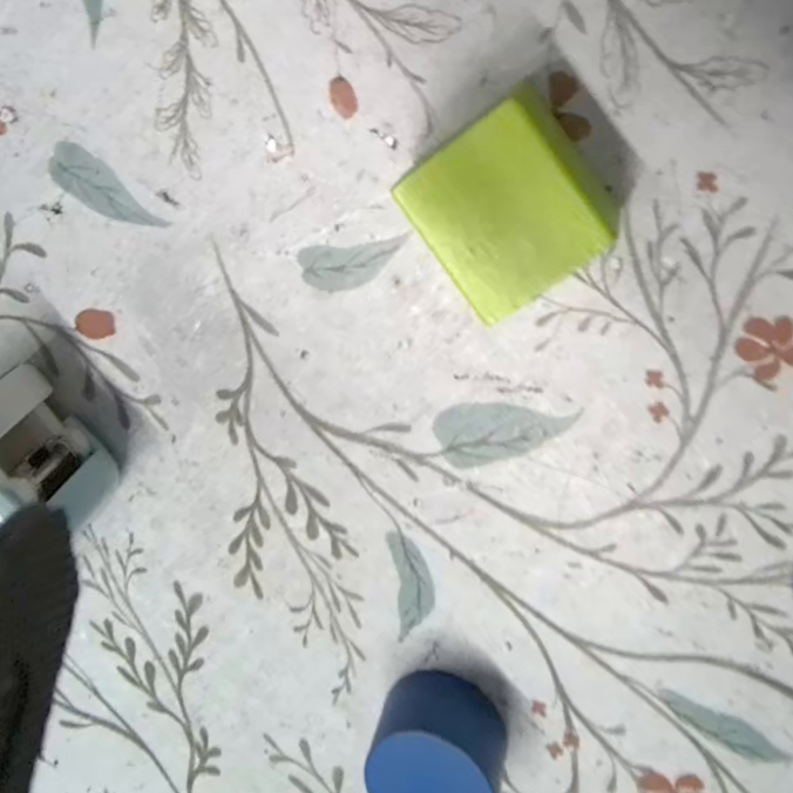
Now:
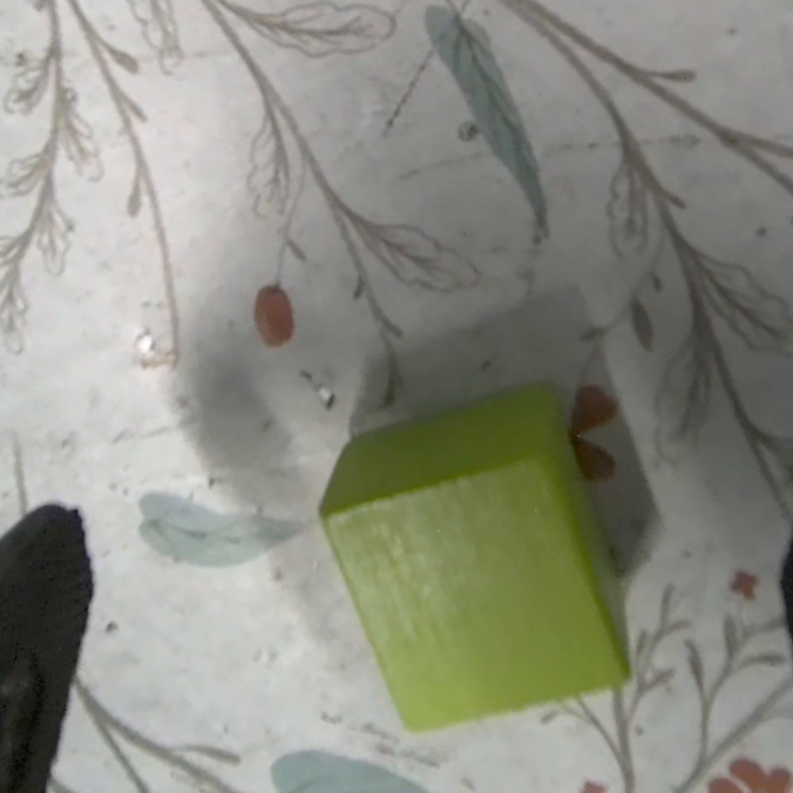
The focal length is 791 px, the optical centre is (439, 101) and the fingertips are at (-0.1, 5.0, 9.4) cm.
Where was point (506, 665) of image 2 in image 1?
[535, 256]
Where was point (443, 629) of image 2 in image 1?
[487, 243]
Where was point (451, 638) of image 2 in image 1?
[493, 248]
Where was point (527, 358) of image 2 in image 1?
[508, 66]
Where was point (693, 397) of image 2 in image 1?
[625, 54]
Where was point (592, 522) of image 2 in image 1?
[582, 164]
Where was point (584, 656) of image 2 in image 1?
[582, 233]
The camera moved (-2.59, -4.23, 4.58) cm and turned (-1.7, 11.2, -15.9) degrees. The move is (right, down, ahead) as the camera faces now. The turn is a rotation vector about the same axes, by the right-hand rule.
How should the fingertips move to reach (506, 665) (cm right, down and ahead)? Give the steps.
Same point in image 1: (535, 256)
Lens distortion: small
Corrected for the turn = (535, 256) rotated by (1.7, -11.2, 15.9) degrees = (339, 231)
Shift in y = 231 - 665 = -434 px
Pixels from centre = 231 - 101 = 130 px
Depth = (focal length × move down - pixels from centre × move ahead) / shift = (791 × (-4.23) - 130 × 4.58) / (-434) = (-3345.93 - 595.4) / (-434) = -3941.33 / (-434) = 9.1 cm
Right of the camera ≈ 0.8 cm
Down from the camera ≈ 6.1 cm
Offset = (right, down, depth) - fingertips = (0.8, 6.1, 9.1) - (-0.1, 5.0, 9.4) = (0.9, 1.1, -0.3) cm
Between the fingers? yes
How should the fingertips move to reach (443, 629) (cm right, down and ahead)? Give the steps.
Same point in image 1: (487, 243)
Lens distortion: small
Corrected for the turn = (487, 243) rotated by (1.7, -11.2, 15.9) degrees = (296, 207)
Shift in y = 207 - 629 = -422 px
Pixels from centre = 207 - 101 = 106 px
Depth = (focal length × move down - pixels from centre × move ahead) / shift = (791 × (-4.23) - 106 × 4.58) / (-422) = (-3345.93 - 485.48) / (-422) = -3831.41 / (-422) = 9.1 cm
Right of the camera ≈ 0.1 cm
Down from the camera ≈ 5.7 cm
Offset = (right, down, depth) - fingertips = (0.1, 5.7, 9.1) - (-0.1, 5.0, 9.4) = (0.2, 0.7, -0.3) cm
Between the fingers? yes
